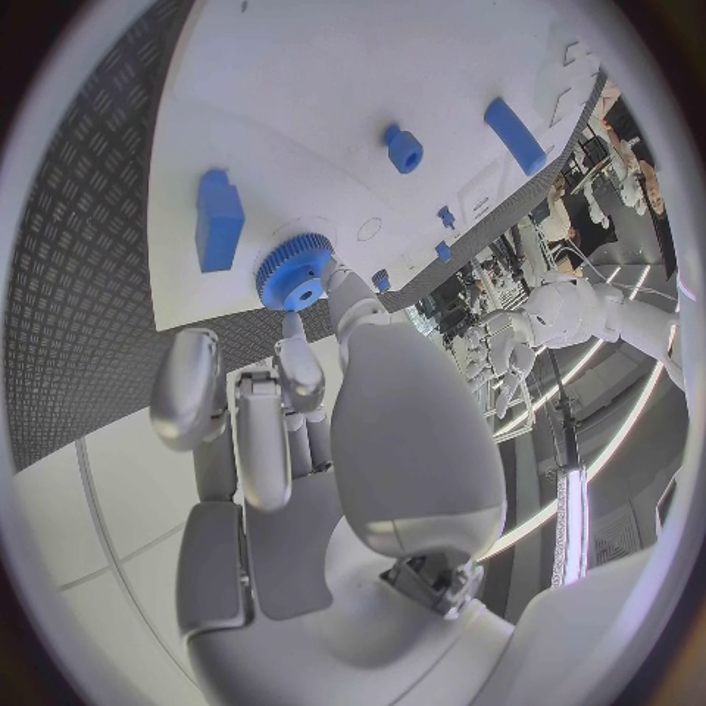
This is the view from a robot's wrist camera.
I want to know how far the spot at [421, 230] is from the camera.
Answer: approximately 20 centimetres
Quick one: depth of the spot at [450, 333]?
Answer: approximately 181 centimetres
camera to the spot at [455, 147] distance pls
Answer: approximately 9 centimetres
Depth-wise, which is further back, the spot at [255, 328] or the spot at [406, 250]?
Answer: the spot at [406, 250]
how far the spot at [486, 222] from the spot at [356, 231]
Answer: approximately 34 centimetres
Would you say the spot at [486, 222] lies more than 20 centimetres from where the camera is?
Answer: yep
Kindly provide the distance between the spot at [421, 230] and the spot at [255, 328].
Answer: approximately 20 centimetres
